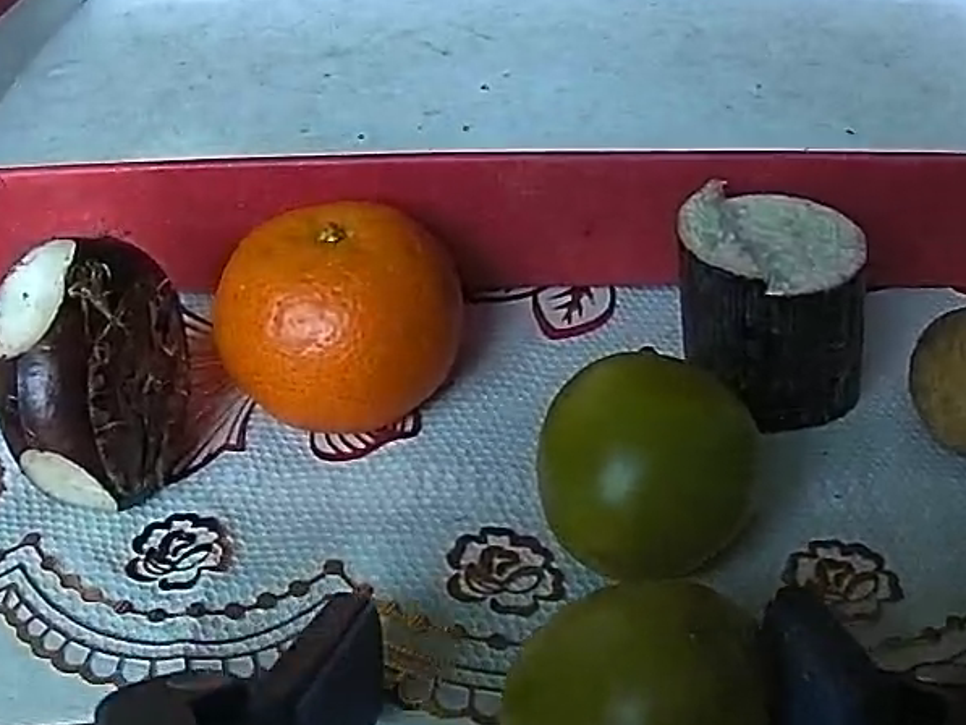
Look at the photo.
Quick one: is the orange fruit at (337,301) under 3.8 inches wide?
yes
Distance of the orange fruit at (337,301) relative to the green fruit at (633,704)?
3.5 inches or so.
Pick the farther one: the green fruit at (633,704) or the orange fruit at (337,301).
The orange fruit sits farther back.
